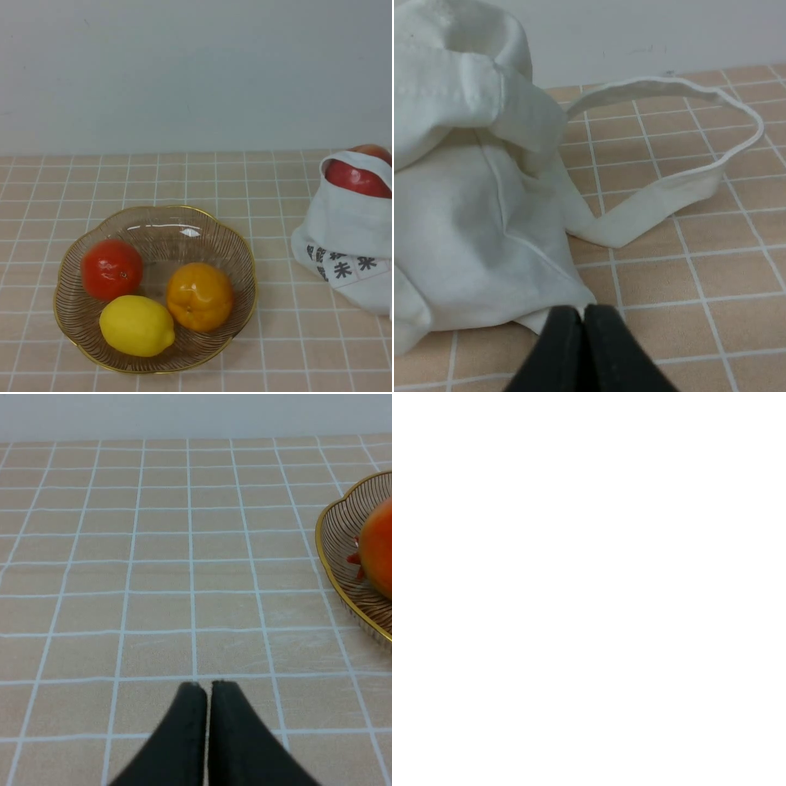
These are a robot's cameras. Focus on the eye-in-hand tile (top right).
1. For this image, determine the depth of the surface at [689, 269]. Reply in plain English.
The surface at [689, 269] is at a depth of 36.1 centimetres.
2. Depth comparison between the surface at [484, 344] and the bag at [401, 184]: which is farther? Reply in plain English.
Of the surface at [484, 344] and the bag at [401, 184], the one farther from the camera is the surface at [484, 344].
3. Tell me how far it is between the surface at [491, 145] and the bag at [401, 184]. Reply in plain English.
The real-world distance between the surface at [491, 145] and the bag at [401, 184] is approximately 5.2 centimetres.
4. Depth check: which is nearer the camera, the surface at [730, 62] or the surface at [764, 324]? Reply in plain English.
Depth-wise, of the surface at [730, 62] and the surface at [764, 324], the nearer is the surface at [764, 324].
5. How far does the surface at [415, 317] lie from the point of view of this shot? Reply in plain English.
Relative to the camera, the surface at [415, 317] sits at a depth of 24.9 centimetres.
